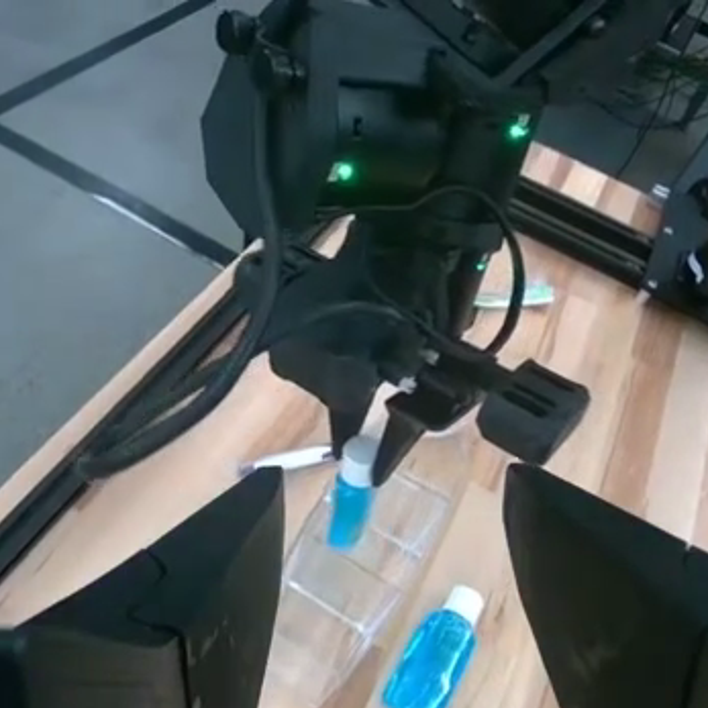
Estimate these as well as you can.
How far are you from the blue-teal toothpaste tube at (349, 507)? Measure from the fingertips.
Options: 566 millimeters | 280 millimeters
280 millimeters
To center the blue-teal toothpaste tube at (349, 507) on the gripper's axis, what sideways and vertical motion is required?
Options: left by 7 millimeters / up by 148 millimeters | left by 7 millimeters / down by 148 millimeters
left by 7 millimeters / down by 148 millimeters
